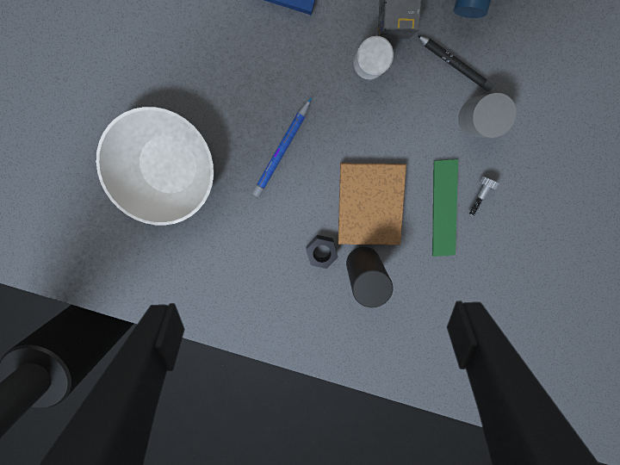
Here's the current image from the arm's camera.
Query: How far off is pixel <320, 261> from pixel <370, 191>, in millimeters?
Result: 96 mm
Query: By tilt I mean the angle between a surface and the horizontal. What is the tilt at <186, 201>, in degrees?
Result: 50°
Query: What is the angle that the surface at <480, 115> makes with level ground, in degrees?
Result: 0°
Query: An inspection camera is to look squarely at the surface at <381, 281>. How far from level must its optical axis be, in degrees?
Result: 90°
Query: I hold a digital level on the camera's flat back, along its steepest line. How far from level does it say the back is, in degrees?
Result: 15°
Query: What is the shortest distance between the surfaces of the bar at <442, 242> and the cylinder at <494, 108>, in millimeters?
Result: 27 mm
